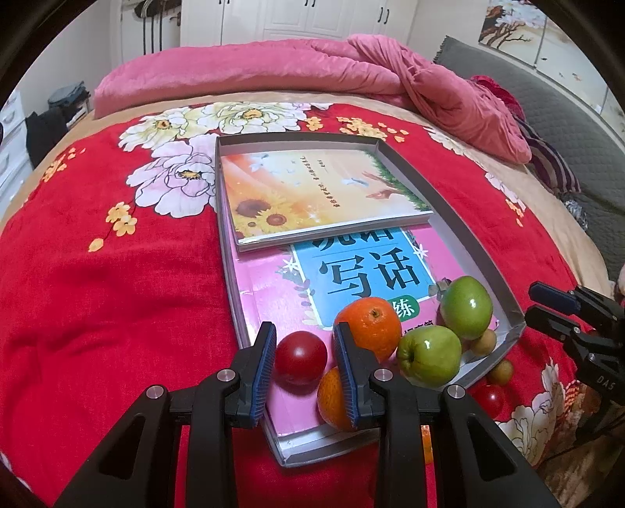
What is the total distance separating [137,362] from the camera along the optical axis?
121 mm

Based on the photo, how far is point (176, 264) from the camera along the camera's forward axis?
0.159 metres

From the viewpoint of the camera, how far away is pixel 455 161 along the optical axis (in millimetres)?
350

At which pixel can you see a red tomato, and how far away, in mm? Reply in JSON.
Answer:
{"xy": [301, 358], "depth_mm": 116}

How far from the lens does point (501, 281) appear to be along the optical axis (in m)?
0.173

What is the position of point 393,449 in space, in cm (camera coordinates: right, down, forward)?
(2.2, 4.7, 4.6)

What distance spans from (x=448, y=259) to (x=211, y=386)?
0.233 meters

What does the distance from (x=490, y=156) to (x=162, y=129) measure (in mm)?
842

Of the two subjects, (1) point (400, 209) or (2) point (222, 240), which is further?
(1) point (400, 209)

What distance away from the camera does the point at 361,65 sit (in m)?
0.521

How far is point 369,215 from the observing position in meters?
0.212

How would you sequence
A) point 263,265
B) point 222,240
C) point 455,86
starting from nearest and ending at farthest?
point 222,240 < point 263,265 < point 455,86

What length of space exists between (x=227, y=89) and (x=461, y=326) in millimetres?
644

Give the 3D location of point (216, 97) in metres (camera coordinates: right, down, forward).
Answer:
(-0.214, -0.402, 0.434)

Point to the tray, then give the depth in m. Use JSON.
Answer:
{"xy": [469, 250], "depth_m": 0.207}

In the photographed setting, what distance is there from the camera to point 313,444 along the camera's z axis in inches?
4.15

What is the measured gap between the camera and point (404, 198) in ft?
0.797

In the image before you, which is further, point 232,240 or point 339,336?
point 232,240

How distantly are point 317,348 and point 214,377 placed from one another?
59 millimetres

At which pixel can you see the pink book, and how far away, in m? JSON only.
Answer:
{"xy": [274, 313], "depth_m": 0.156}
